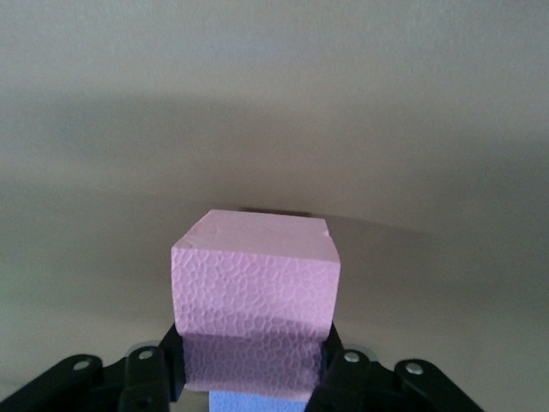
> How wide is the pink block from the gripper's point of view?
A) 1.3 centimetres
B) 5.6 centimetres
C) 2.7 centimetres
B
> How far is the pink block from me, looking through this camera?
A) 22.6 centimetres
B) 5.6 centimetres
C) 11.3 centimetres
C
